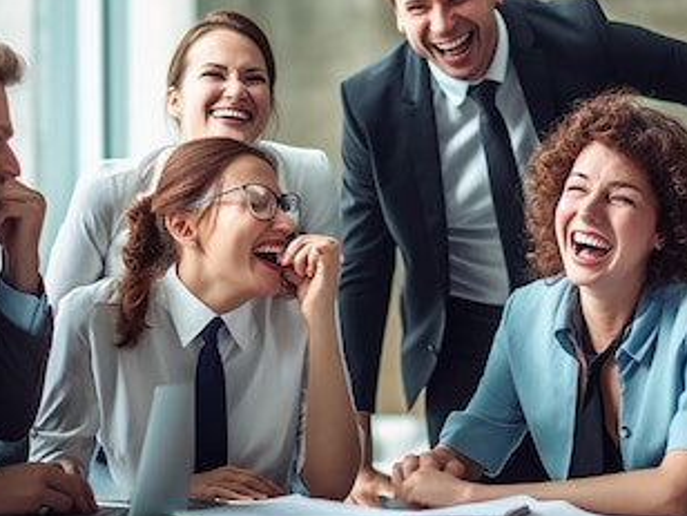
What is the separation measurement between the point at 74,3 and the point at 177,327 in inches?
204

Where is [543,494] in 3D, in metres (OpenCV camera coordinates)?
(0.28, 0.33, 2.31)

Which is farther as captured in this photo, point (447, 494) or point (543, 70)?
point (543, 70)

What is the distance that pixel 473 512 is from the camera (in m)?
2.14

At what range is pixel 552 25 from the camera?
3.58 metres

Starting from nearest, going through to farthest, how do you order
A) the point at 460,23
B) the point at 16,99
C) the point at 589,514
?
1. the point at 589,514
2. the point at 460,23
3. the point at 16,99

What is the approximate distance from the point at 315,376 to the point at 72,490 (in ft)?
2.17

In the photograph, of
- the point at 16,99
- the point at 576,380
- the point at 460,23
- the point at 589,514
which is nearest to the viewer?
the point at 589,514

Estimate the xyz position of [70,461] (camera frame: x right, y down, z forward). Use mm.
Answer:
(-414, 308, 2500)

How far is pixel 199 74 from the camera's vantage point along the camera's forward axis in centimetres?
346

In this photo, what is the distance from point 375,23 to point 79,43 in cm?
286

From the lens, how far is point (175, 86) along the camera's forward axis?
357 centimetres

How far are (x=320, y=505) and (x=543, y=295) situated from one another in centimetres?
71

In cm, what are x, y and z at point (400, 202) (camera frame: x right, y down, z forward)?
(12, -12, 352)

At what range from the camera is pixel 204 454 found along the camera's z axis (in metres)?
2.72

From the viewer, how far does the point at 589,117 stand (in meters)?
2.80

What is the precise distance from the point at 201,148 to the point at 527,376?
69cm

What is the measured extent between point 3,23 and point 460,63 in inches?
142

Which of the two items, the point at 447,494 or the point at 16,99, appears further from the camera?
the point at 16,99

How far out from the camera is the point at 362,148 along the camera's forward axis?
140 inches

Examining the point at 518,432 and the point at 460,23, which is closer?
the point at 518,432

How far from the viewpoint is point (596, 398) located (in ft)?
8.74

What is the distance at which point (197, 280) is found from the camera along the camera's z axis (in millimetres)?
2802
